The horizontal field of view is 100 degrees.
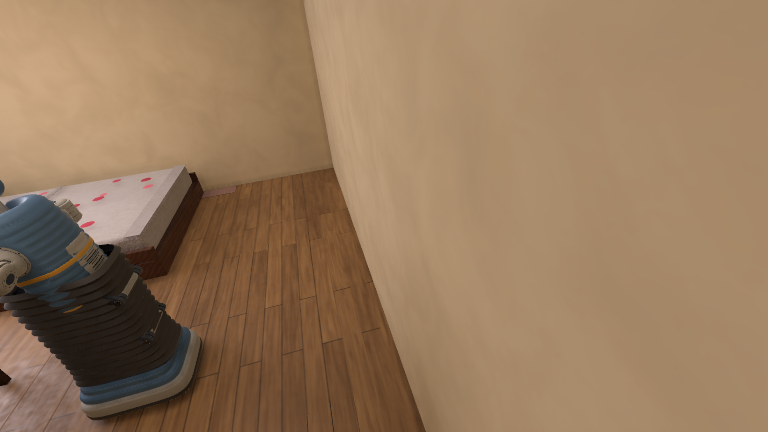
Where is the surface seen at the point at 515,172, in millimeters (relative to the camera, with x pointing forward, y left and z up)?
(449, -182, 60)

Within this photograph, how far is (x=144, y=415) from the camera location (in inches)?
71.95

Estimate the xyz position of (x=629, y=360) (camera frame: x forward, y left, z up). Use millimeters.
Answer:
(329, -249, -146)

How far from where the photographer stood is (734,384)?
24.1cm

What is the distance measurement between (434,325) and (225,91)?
380.6cm

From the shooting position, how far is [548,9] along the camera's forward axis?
0.335 meters

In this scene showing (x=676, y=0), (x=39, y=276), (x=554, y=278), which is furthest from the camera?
(x=39, y=276)

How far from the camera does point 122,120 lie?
11.909ft

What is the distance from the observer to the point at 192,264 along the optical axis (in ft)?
9.706

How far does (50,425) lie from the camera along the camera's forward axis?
1824 millimetres

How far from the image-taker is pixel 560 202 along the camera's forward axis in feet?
1.237

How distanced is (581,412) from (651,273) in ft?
0.800

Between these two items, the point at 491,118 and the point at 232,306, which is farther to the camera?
the point at 232,306

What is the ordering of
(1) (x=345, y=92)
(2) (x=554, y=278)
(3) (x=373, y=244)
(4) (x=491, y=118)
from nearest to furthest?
(2) (x=554, y=278) < (4) (x=491, y=118) < (1) (x=345, y=92) < (3) (x=373, y=244)

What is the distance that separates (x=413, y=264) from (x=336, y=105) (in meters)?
1.753

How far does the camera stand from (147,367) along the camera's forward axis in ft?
5.807

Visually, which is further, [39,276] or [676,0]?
[39,276]

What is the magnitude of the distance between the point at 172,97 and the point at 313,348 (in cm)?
328.9

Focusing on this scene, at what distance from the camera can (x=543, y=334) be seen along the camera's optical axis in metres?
0.466

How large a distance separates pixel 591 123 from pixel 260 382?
2162 mm

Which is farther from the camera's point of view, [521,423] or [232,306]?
[232,306]

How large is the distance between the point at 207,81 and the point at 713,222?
171.33 inches

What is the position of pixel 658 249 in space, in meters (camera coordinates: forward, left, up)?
(0.276, -0.233, -0.028)
